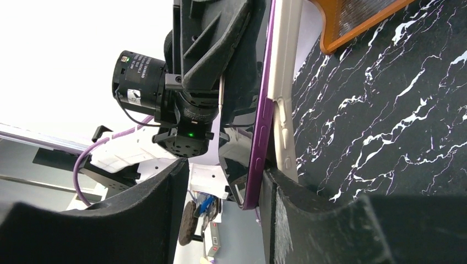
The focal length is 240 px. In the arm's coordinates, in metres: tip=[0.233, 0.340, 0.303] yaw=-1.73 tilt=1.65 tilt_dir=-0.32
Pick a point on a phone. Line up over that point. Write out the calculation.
Phone: pixel (258, 147)
Where the gripper would land: right of the picture
Gap right in the picture ~ 0.036 m, ignoring height (the point only appears left of the landing spot because of the viewpoint)
Gap up in the picture ~ -0.020 m
Picture right, in the arm's axes = (cos(yaw), sin(yaw)) = (cos(-1.73), sin(-1.73)) = (-0.159, -0.987)
Picture up, in the arm's axes = (-sin(yaw), cos(yaw)) = (0.987, -0.159)
Move = gap right * picture right + gap up * picture up = 0.036 * (-0.159, -0.987) + (-0.020) * (0.987, -0.159) = (-0.025, -0.032) m
New position = tip + move = (0.233, 0.340) + (-0.025, -0.032) = (0.208, 0.308) m
Distance to move = sqrt((-0.025)**2 + (-0.032)**2) = 0.041 m
Lined up before the move (within 0.02 m)? 0.041 >= 0.02, so no
